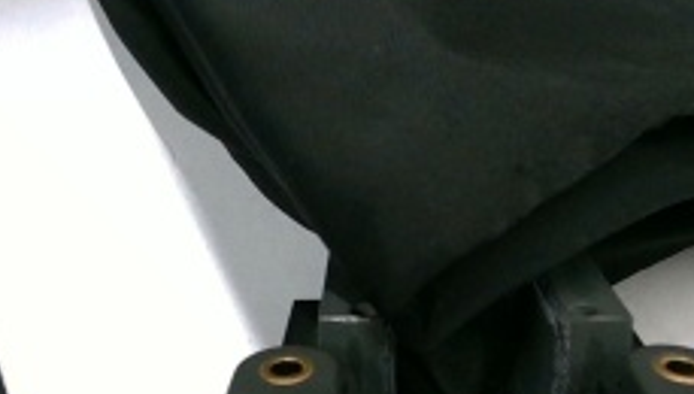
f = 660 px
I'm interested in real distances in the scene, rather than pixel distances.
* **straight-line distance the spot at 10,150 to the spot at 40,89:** 19 millimetres
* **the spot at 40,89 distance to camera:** 169 millimetres
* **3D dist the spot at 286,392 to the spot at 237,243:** 78 millimetres
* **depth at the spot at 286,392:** 66 millimetres
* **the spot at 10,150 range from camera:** 158 millimetres
